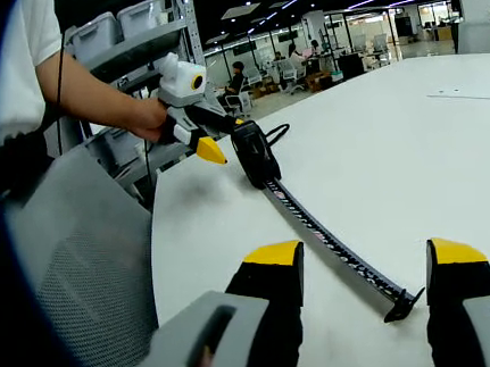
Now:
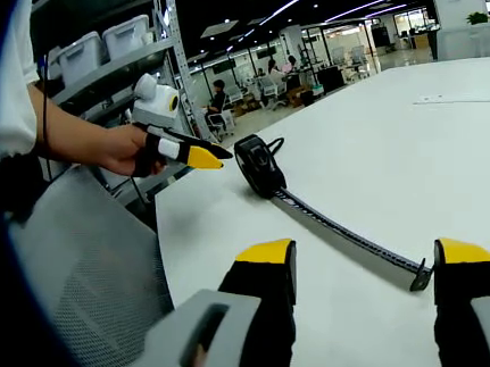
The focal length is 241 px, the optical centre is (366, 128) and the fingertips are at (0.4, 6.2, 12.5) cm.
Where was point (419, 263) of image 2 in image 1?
[401, 288]
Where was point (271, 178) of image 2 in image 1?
[264, 168]
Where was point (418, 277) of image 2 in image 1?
[397, 307]
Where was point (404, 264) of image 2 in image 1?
[384, 286]
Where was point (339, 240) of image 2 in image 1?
[321, 244]
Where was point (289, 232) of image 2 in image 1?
[273, 228]
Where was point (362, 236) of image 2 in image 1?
[345, 245]
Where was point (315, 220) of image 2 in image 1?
[299, 219]
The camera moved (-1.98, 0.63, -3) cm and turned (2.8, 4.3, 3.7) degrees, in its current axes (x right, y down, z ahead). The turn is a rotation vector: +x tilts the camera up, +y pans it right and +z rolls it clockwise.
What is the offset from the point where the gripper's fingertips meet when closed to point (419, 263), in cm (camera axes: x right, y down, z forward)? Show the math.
Same point in image 1: (401, 288)
Lens distortion: too large to triangulate
Depth ≈ 15.6 cm
Right of the camera ≈ 3.9 cm
Down from the camera ≈ 10.0 cm
From the fingertips = (right, down, depth) − fingertips = (3.9, 10.0, 15.6) − (0.4, 6.2, 12.5) = (3.5, 3.8, 3.1) cm
Would closing now pinch that exact spot? no
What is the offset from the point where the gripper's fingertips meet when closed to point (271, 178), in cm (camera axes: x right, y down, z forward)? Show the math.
Same point in image 1: (264, 168)
Lens distortion: small
With the camera's turn undone = (264, 168) rotated by (-2.8, -4.3, -3.7) degrees = (244, 189)
Shift in x = 244 − 271 = -27 px
Pixels from centre = 244 − 366 = -122 px
Depth = (focal length × move right − pixels from centre × move ahead) / shift = (241 × (-1.98) − (-122) × (-3)) / (-27) = (-477.18 − 366) / (-27) = -843.18 / (-27) = 31.2 cm
Right of the camera ≈ -13.2 cm
Down from the camera ≈ 7.0 cm
From the fingertips = (right, down, depth) − fingertips = (-13.2, 7.0, 31.2) − (0.4, 6.2, 12.5) = (-13.6, 0.8, 18.7) cm
Would closing now pinch that exact spot? no
